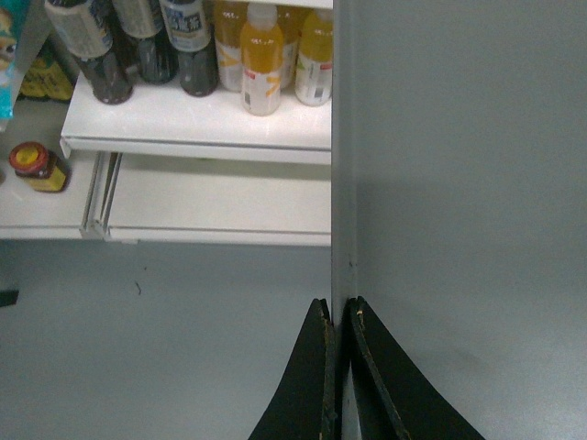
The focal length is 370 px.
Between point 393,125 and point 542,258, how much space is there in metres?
0.061

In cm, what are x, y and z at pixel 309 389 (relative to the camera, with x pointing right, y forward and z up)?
(0.1, 6.8, -2.9)

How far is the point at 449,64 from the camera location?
0.123m

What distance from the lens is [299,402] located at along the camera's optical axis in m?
0.065

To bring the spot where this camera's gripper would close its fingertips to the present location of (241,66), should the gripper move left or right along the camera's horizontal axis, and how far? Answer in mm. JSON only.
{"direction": "left", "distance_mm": 104}

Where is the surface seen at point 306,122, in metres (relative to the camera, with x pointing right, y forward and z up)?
(0.007, 0.642, 0.185)

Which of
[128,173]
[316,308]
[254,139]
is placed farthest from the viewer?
[128,173]

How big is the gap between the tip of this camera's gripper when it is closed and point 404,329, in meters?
0.021

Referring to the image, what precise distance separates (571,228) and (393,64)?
8.3 cm

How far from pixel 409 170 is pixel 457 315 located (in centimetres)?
4.5

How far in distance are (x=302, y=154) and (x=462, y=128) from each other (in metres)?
0.531

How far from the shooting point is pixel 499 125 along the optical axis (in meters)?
0.119

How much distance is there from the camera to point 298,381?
69mm

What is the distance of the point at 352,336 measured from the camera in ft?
0.283

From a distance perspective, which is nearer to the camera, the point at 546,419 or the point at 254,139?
the point at 546,419

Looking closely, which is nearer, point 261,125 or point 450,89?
point 450,89

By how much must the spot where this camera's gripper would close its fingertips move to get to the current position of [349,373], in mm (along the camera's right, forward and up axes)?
(3, -7, -14)

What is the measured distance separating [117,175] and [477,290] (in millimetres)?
893

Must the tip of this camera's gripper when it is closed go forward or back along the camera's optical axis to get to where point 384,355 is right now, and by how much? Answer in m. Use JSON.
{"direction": "back", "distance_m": 0.024}

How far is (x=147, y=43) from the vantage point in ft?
1.835

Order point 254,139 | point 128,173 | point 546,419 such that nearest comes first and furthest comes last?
1. point 546,419
2. point 254,139
3. point 128,173

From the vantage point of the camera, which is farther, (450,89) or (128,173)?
(128,173)

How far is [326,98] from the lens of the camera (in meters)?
0.644

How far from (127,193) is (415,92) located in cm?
83.7

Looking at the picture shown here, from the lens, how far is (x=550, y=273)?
0.111 metres

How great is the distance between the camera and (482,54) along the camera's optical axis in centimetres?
12.9

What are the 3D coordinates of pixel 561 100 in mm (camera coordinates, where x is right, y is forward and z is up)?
(93, 133, 46)
